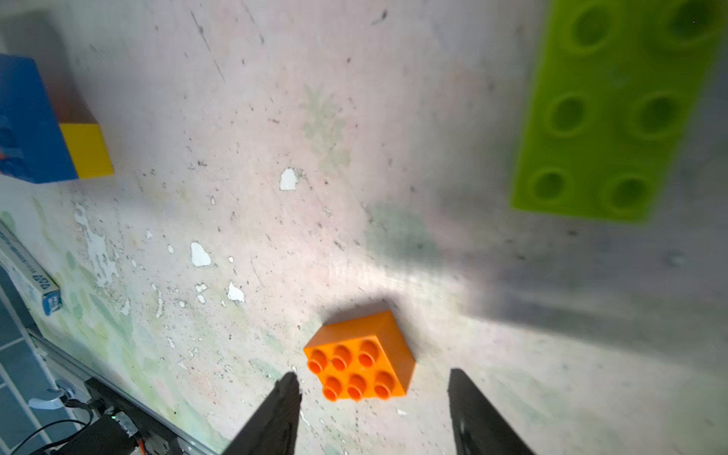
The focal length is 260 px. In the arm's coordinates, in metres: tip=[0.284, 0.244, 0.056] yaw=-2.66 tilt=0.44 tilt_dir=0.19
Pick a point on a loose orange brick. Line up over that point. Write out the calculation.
Loose orange brick: pixel (360, 356)
Spot straight below the gripper: (392, 334)
Offset right in the picture ≈ -0.012 m
Offset up in the picture ≈ -0.010 m
Picture right, in the arm's axes = (cos(yaw), sin(yaw)) = (cos(-2.66), sin(-2.66)) = (-0.886, -0.463)
Picture up, in the arm's axes = (-sin(yaw), cos(yaw)) = (0.463, -0.886)
Move = offset right · picture right + offset up · picture up = -0.012 · (-0.886, -0.463) + (-0.010) · (0.463, -0.886) = (0.006, 0.014) m
Goal = tip + move = (0.284, 0.244) + (0.006, 0.014) = (0.290, 0.258) m
Length of the move = √(0.006² + 0.014²) = 0.015 m
Already lined up (within 0.02 m)? 0.015 < 0.02, so yes
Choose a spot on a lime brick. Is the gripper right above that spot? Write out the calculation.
Lime brick: pixel (614, 110)
Spot straight below the gripper: (392, 334)
Offset right in the picture ≈ 0.055 m
Offset up in the picture ≈ 0.085 m
Picture right, in the arm's axes = (cos(yaw), sin(yaw)) = (cos(-2.66), sin(-2.66)) = (-0.886, -0.463)
Picture up, in the arm's axes = (-sin(yaw), cos(yaw)) = (0.463, -0.886)
Move = offset right · picture right + offset up · picture up = 0.055 · (-0.886, -0.463) + 0.085 · (0.463, -0.886) = (-0.009, -0.101) m
Goal = tip + move = (0.284, 0.244) + (-0.009, -0.101) = (0.275, 0.143) m
Length of the move = √((-0.009)² + (-0.101)²) = 0.101 m
Lined up (within 0.02 m)? 0.101 ≥ 0.02, so no
